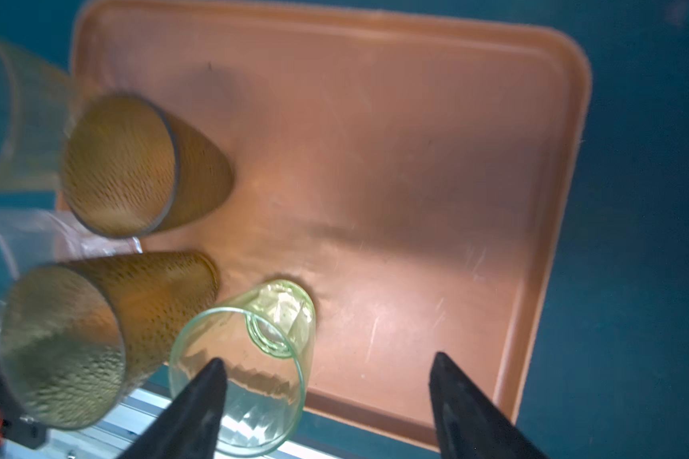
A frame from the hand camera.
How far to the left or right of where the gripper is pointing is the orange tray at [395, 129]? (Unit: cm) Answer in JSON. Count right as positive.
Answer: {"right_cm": 5.6}
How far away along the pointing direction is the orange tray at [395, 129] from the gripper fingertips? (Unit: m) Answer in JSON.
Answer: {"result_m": 0.138}
